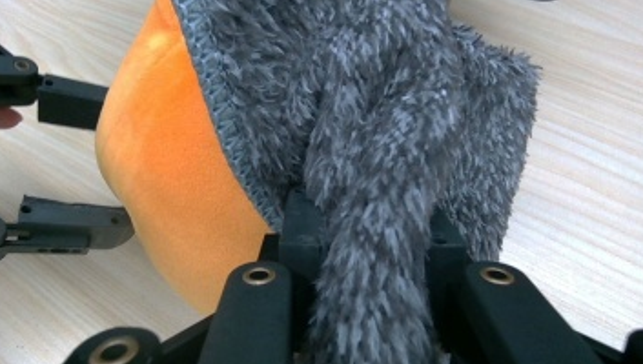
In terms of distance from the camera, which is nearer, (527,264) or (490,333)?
(490,333)

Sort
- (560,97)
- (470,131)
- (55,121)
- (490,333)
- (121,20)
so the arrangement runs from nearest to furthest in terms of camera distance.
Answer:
(490,333)
(470,131)
(55,121)
(560,97)
(121,20)

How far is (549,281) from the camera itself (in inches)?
7.82

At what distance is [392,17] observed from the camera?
92 millimetres

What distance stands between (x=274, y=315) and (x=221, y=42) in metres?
0.063

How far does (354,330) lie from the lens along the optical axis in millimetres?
67

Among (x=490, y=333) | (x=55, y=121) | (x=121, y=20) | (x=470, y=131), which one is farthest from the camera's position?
(x=121, y=20)

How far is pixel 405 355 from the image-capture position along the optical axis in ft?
0.215

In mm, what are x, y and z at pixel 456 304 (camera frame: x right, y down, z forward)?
(25, 23, 73)

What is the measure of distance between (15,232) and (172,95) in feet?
0.265

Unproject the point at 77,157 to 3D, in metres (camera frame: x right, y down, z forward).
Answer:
(-0.150, -0.015, 0.241)

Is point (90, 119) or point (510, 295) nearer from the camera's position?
point (510, 295)

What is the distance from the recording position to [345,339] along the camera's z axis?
0.067 m

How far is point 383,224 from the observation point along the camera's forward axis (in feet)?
0.245

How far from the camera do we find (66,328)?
191mm

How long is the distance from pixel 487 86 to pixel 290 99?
0.067 meters

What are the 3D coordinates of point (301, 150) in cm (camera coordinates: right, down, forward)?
(-0.5, -0.8, 9.8)

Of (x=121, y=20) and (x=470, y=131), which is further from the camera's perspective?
(x=121, y=20)

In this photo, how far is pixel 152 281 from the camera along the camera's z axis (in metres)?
0.202

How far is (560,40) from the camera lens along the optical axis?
0.284 metres

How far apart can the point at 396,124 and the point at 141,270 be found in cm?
17.3

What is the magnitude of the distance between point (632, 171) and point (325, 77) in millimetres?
229

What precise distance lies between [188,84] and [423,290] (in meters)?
0.074
